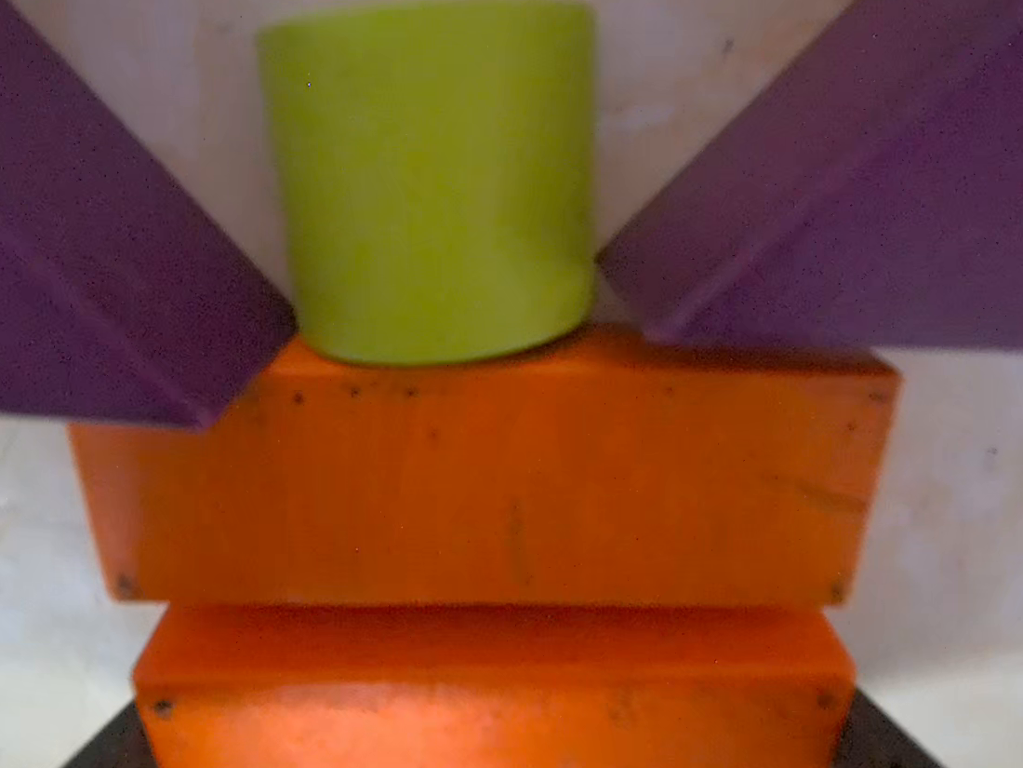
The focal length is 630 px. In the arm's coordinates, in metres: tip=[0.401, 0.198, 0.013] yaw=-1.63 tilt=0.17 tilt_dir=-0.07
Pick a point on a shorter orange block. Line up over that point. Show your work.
Shorter orange block: at (493, 737)
Going straight down, the gripper lands at: (472, 719)
Gap right in the picture ≈ 0.003 m
Gap up in the picture ≈ 0.011 m (as if seen from straight overhead; perspective puts the point's pixel below the landing spot)
Picture right, in the arm's axes = (cos(yaw), sin(yaw)) = (cos(-1.63), sin(-1.63)) = (-0.059, -0.998)
Picture up, in the arm's axes = (-sin(yaw), cos(yaw)) = (0.998, -0.059)
Move = gap right × picture right + gap up × picture up = 0.003 × (-0.059, -0.998) + 0.011 × (0.998, -0.059) = (0.011, -0.004) m
Goal = tip + move = (0.401, 0.198) + (0.011, -0.004) = (0.412, 0.194) m
Distance to move = √(0.011² + (-0.004)²) = 0.012 m
Lined up before moving (within 0.02 m)? 0.012 < 0.02, so yes
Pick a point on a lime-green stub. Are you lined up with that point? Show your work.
Lime-green stub: at (430, 177)
Going straight down, the gripper lands at: (472, 719)
Gap right in the picture ≈ -0.004 m
Gap up in the picture ≈ 0.074 m
Picture right, in the arm's axes = (cos(yaw), sin(yaw)) = (cos(-1.63), sin(-1.63)) = (-0.059, -0.998)
Picture up, in the arm's axes = (-sin(yaw), cos(yaw)) = (0.998, -0.059)
Move = gap right × picture right + gap up × picture up = -0.004 × (-0.059, -0.998) + 0.074 × (0.998, -0.059) = (0.074, 0.000) m
Goal = tip + move = (0.401, 0.198) + (0.074, 0.000) = (0.475, 0.198) m
Distance to move = √(0.074² + 0.000²) = 0.074 m
Lined up (within 0.02 m)? 0.074 ≥ 0.02, so no
